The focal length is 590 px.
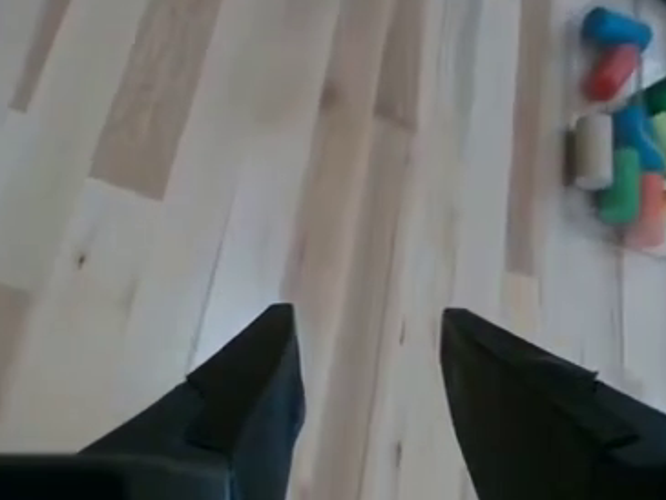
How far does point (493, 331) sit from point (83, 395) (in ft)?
0.937

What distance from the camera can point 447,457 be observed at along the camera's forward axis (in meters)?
0.409

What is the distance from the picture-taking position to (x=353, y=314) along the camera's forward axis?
403mm

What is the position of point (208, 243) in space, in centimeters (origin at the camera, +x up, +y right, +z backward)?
(0.4, -7.8, -37.0)

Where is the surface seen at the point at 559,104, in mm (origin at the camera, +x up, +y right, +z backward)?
(133, 207, -543)

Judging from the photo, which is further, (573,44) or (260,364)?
(573,44)

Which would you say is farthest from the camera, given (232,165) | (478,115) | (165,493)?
(478,115)

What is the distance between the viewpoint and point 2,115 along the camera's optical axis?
1.095 ft

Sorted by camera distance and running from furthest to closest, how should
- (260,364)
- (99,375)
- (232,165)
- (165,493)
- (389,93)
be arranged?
(389,93) → (232,165) → (99,375) → (260,364) → (165,493)

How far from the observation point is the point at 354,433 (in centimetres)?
38.4

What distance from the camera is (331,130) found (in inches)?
16.90

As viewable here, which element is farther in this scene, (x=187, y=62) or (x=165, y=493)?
(x=187, y=62)

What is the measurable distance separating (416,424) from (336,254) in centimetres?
12.6

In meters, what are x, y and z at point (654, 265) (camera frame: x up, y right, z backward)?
(-0.014, 0.293, -0.546)

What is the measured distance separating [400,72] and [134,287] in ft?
0.875

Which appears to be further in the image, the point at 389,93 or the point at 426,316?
the point at 389,93

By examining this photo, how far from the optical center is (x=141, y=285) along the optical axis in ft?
1.138

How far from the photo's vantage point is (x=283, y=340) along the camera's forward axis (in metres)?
0.089

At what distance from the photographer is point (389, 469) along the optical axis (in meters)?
0.388

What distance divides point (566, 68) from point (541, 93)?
0.050 meters

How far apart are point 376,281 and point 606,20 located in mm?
354

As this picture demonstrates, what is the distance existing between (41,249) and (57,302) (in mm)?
31

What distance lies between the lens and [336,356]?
0.391 metres
